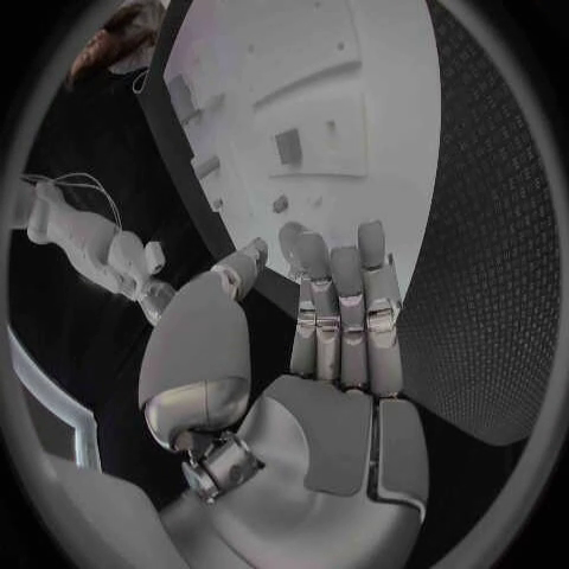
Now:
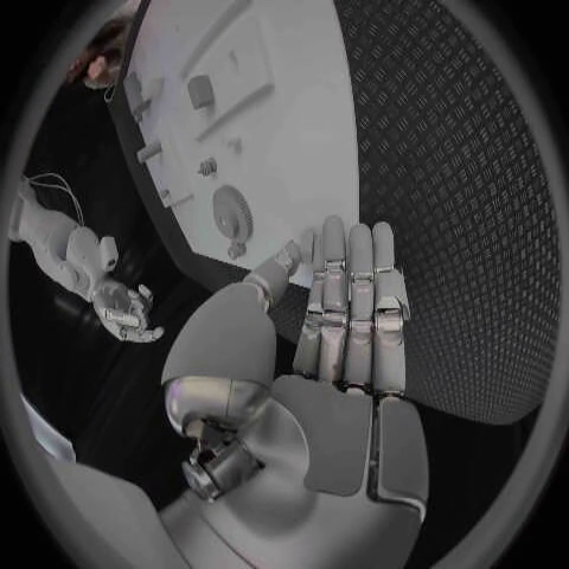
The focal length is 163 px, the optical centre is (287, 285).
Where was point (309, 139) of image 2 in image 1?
[387, 225]
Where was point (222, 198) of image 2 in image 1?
[291, 234]
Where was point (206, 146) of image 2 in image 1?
[280, 185]
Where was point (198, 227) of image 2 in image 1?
[251, 238]
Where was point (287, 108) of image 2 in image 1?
[374, 195]
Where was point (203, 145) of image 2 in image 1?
[275, 182]
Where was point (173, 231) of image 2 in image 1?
[215, 229]
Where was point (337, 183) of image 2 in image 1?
[399, 260]
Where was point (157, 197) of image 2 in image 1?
[198, 195]
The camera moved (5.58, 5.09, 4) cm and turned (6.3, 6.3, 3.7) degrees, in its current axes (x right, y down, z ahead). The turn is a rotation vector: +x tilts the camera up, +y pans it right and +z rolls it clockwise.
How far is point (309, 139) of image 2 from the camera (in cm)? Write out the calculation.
Same point in image 1: (387, 225)
Lens distortion: too large to triangulate
Depth by eye ≈ 9.8 cm
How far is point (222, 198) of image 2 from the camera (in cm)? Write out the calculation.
Same point in image 1: (291, 234)
Lens distortion: too large to triangulate
Depth by eye ≈ 16.6 cm
